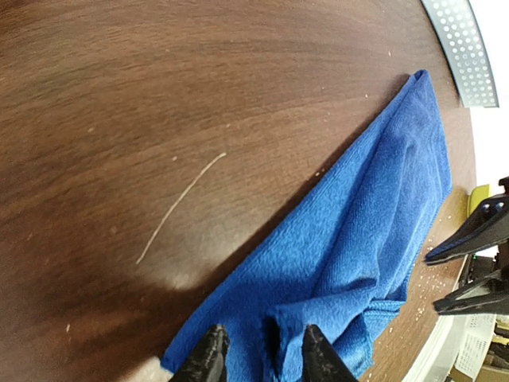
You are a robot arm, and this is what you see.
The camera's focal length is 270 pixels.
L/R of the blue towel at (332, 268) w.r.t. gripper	Right.
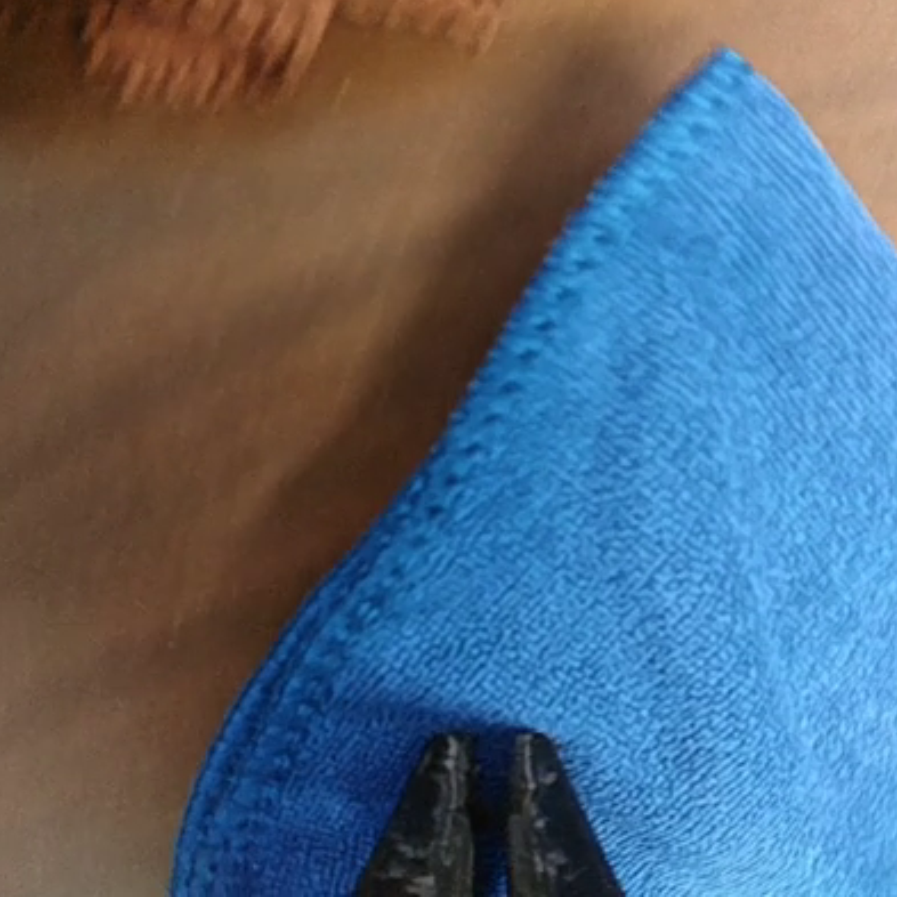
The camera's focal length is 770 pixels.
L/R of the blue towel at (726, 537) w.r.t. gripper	Right.
